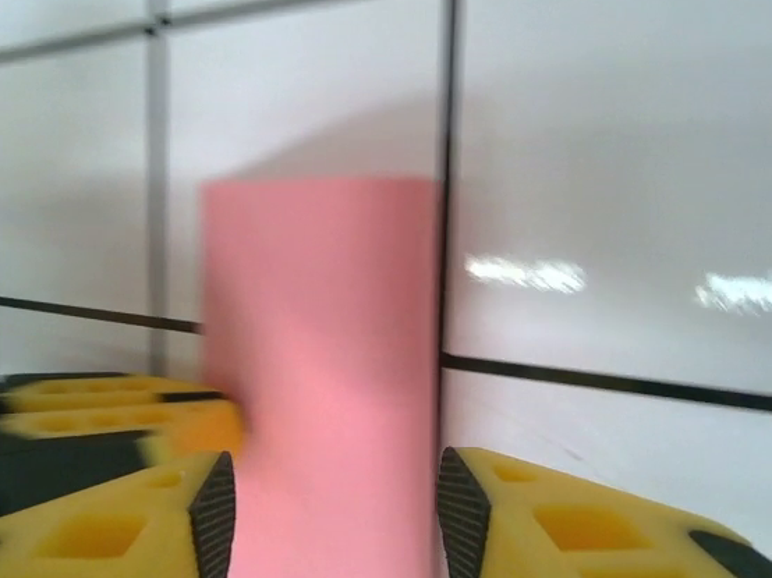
Is the gripper going to be short of the pink sheet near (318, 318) even after moving 0.045 m in the direction it points? (yes/no)

yes

Which direction and how far sideways to align the fingertips with the pink sheet? Reply in plain English.

0.004 m to the left or so.

